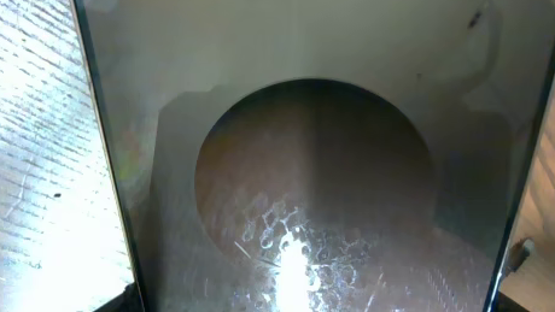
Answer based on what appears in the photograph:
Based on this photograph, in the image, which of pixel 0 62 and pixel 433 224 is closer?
pixel 433 224

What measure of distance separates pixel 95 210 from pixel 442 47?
190 millimetres

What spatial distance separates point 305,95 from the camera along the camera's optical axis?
68mm

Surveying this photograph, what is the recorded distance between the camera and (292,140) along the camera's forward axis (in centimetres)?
7.2

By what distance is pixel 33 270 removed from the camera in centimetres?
21.6

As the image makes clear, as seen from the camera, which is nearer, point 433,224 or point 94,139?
point 433,224

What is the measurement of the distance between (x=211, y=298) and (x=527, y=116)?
0.073 metres

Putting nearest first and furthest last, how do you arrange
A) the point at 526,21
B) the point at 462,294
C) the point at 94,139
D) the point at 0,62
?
the point at 526,21 → the point at 462,294 → the point at 0,62 → the point at 94,139

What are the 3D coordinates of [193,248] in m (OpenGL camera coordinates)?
(-0.017, -0.020, -0.083)

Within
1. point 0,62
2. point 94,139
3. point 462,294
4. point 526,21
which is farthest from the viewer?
point 94,139

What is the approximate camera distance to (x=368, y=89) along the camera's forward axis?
0.066m

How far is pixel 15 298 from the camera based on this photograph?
22.3 centimetres

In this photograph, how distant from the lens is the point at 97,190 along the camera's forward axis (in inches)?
7.84

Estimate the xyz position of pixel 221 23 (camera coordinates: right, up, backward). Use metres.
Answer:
(-0.009, 0.021, -0.065)

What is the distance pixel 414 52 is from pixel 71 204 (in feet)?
0.619

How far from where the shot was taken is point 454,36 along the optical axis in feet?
0.198

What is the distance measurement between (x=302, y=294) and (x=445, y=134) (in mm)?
45

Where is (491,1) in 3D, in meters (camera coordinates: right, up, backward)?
(0.033, 0.024, -0.058)

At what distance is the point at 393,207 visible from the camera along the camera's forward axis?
0.074 metres

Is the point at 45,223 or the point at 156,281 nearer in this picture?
the point at 156,281

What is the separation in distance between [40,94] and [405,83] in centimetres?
16.0

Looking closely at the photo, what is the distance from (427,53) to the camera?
6.2cm
